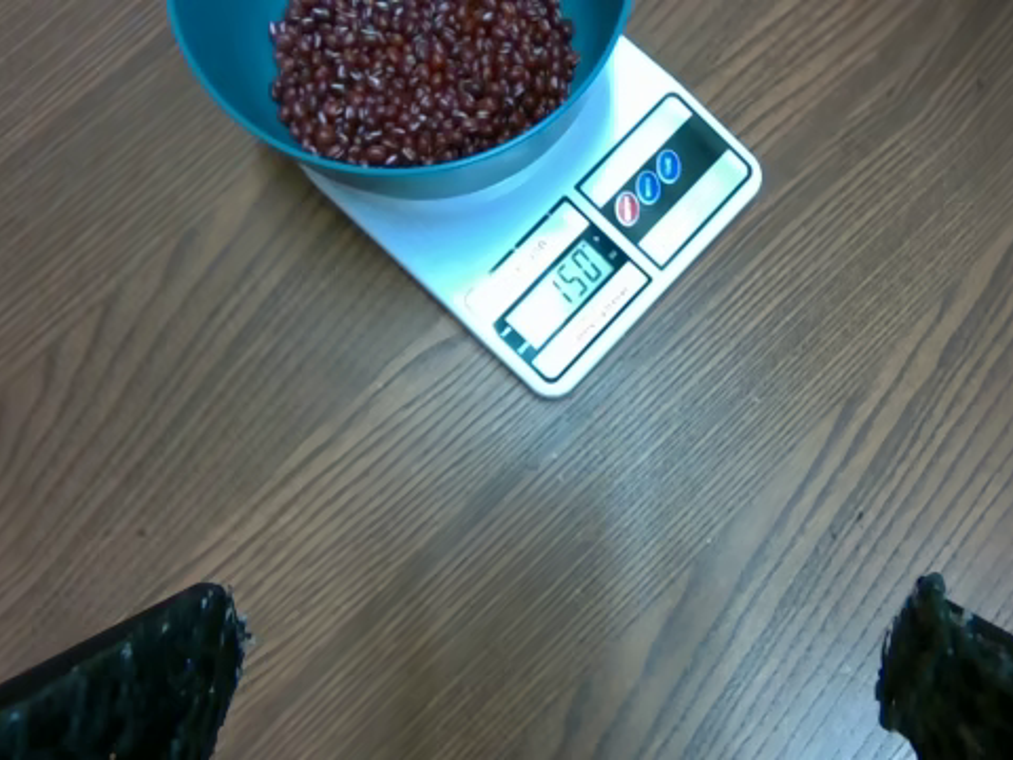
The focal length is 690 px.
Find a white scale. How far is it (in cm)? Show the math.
Pixel: (575, 241)
Edges: (431, 291), (651, 60)
Apparent size = √((651 - 431)² + (291 - 60)²) = 319 px
True size ≈ 15.1 cm
Depth = focal length · true size / apparent size = 690 · 15.1 / 319 = 32.7 cm
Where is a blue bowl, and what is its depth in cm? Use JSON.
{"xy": [442, 180], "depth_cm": 24.9}
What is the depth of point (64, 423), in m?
0.32
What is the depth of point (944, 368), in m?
0.33
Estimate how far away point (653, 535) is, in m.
0.31
